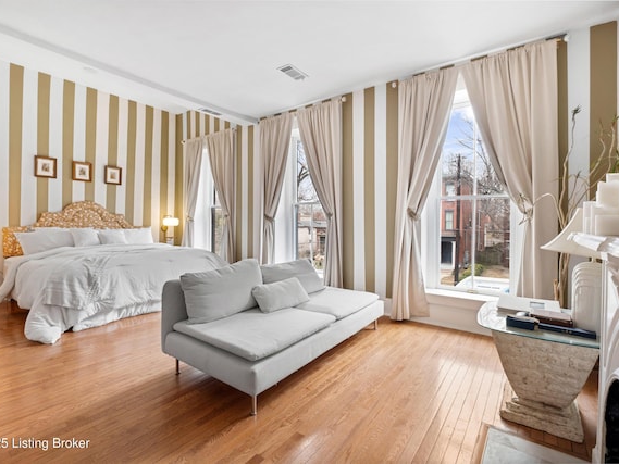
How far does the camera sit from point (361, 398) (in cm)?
209

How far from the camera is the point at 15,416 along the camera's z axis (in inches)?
75.1

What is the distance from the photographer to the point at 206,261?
4.66 metres

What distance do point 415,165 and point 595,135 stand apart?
5.17 ft

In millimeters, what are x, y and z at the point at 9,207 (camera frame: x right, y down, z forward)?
(-4406, -368, 4687)

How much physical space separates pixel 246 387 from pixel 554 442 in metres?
1.73

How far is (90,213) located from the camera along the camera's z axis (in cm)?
550

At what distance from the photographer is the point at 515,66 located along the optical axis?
2.97 metres

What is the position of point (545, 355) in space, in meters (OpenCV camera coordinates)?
(1.32, 0.69, 1.71)

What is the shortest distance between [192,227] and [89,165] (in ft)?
6.56

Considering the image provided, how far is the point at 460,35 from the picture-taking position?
114 inches

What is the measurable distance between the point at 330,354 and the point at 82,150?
5474 millimetres

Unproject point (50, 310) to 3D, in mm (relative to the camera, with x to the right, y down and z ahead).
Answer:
(-2641, 800, 3249)

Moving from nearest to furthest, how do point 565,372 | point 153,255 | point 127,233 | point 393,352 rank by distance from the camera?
point 565,372
point 393,352
point 153,255
point 127,233

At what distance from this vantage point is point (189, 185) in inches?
253

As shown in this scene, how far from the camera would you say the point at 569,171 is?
280 centimetres

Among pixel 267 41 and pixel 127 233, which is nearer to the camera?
pixel 267 41

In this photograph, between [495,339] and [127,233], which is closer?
[495,339]

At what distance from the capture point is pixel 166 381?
2.32 m

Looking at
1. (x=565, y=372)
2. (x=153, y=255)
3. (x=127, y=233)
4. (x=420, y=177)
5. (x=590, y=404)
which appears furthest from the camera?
(x=127, y=233)

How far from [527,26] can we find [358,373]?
3.36m

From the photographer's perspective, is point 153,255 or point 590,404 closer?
point 590,404

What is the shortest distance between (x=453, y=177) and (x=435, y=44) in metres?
1.43
